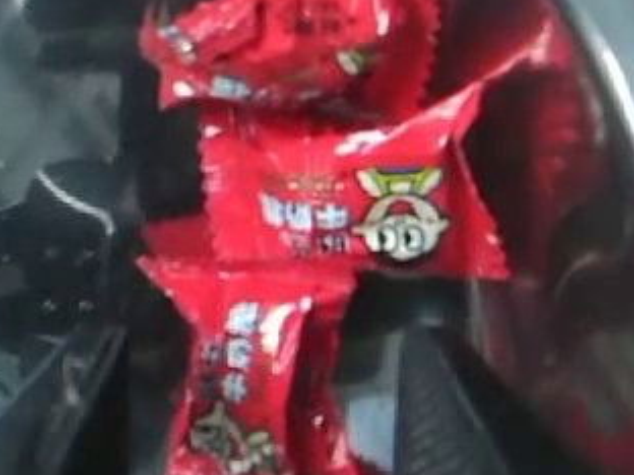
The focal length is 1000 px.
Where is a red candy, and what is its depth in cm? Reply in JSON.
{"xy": [370, 197], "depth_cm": 12.9}
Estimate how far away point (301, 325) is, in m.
0.127
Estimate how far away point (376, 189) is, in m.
0.128
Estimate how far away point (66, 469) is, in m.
0.085
